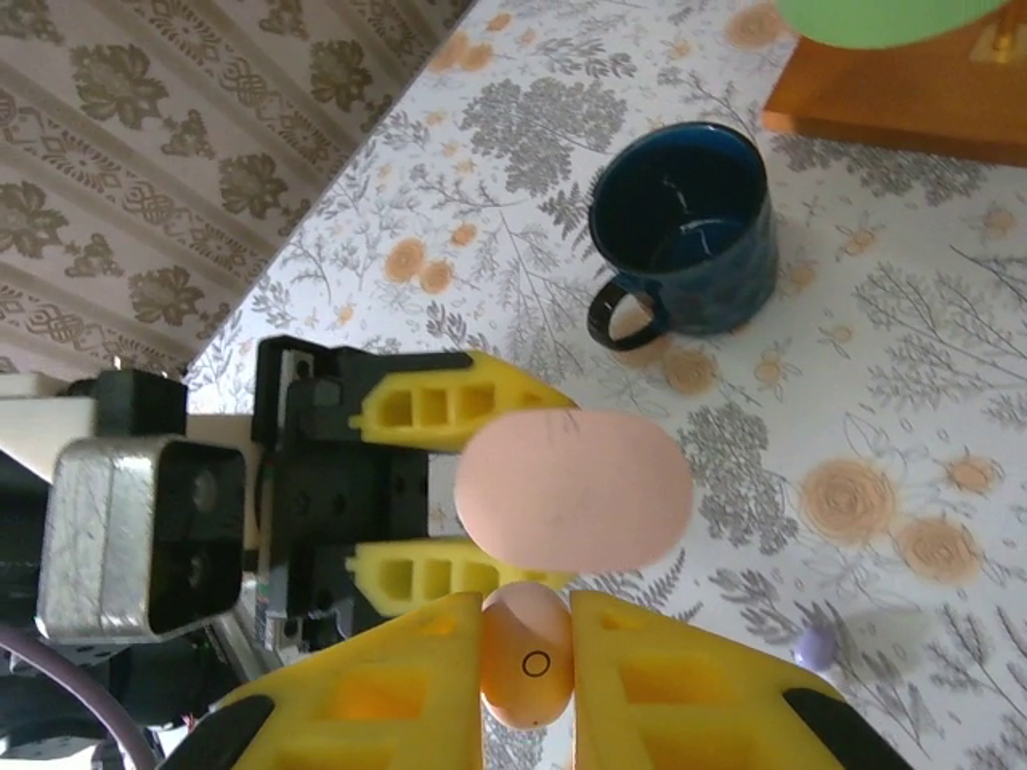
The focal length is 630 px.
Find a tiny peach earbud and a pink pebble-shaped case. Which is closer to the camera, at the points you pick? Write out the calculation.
Tiny peach earbud: pixel (525, 639), depth ≈ 9.0 cm
Pink pebble-shaped case: pixel (573, 490), depth ≈ 15.2 cm
Comparison: 9.0 < 15.2
Closer to the camera: tiny peach earbud
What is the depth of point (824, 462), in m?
0.316
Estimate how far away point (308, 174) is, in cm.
65.6
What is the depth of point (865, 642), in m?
0.283
